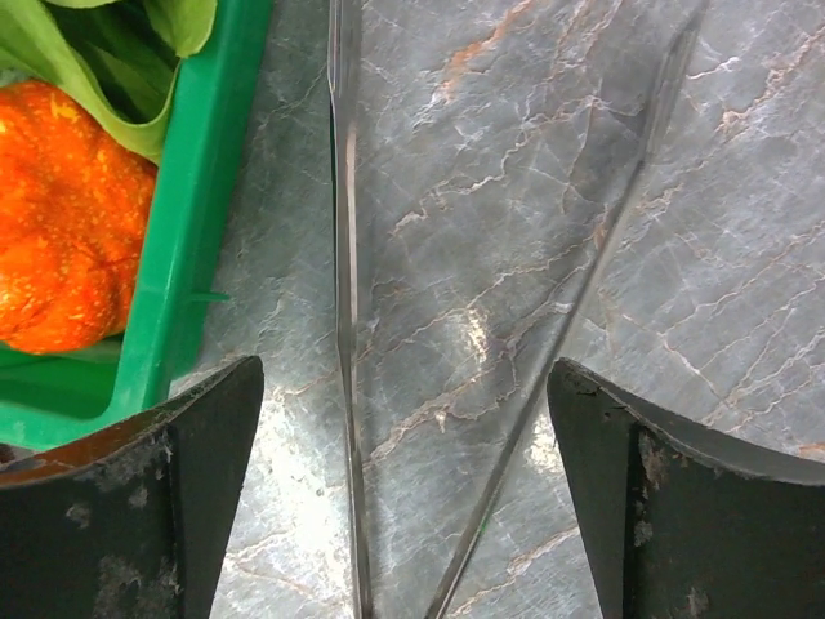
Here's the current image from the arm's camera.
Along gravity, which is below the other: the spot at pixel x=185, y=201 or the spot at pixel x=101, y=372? the spot at pixel x=101, y=372
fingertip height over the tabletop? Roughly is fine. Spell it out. five centimetres
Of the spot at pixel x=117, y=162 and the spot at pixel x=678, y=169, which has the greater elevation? the spot at pixel x=117, y=162
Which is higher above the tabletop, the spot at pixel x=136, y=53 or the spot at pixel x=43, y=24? the spot at pixel x=43, y=24
